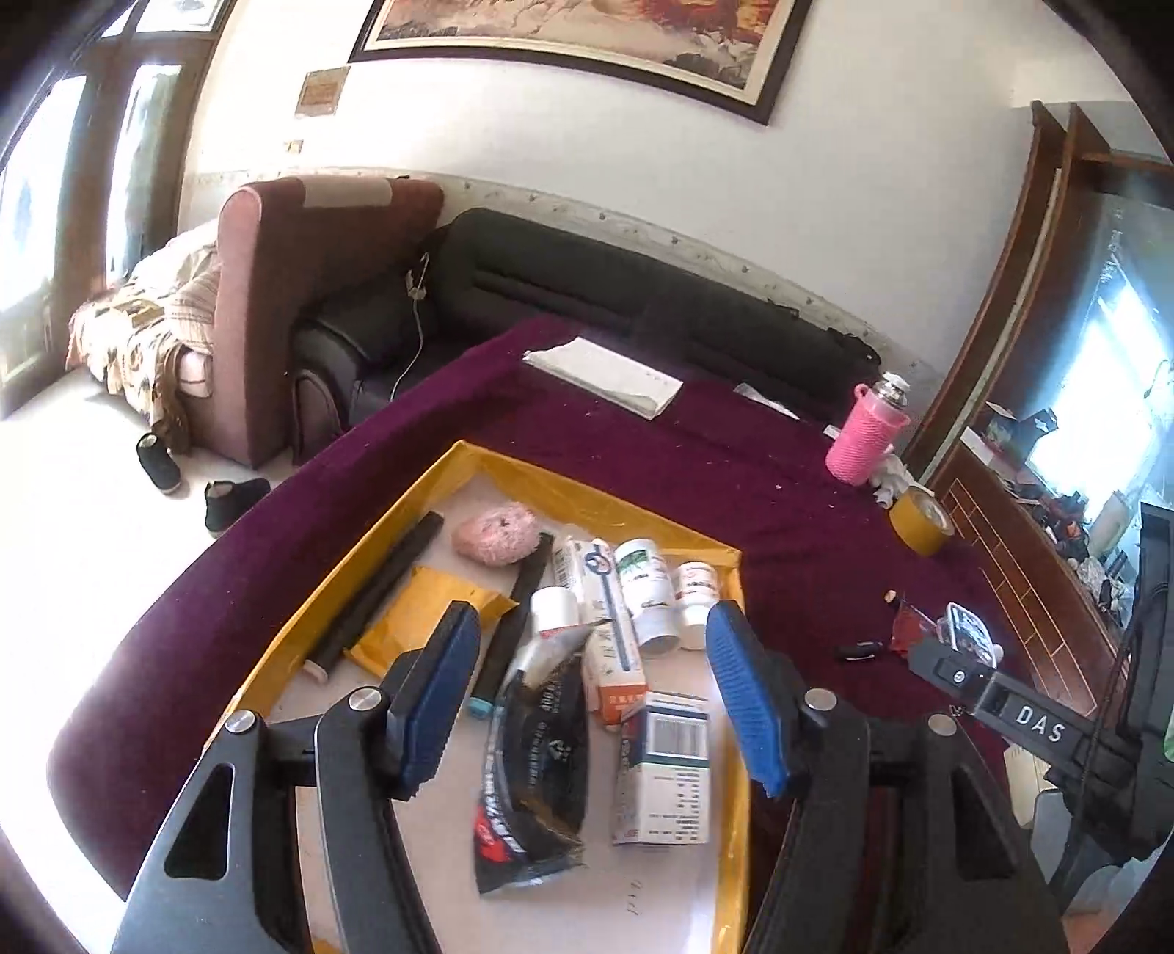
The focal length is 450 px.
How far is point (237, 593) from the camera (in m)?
0.195
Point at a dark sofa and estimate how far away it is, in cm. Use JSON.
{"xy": [587, 285], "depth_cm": 141.8}
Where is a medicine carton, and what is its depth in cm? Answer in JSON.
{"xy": [665, 773], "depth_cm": 17.1}
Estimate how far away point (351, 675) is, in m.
0.191
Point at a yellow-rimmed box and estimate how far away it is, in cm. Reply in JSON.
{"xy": [587, 500], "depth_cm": 32.3}
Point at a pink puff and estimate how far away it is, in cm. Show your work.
Position in the image: (493, 535)
Edges: (449, 541), (540, 531)
Apparent size = √((540 - 449)² + (541 - 531)²) = 92 px
Physical size ≈ 6.0 cm
Distance from the camera = focal length · physical size / apparent size = 450 · 6.0 / 92 = 29.3 cm
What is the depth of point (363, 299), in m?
1.183
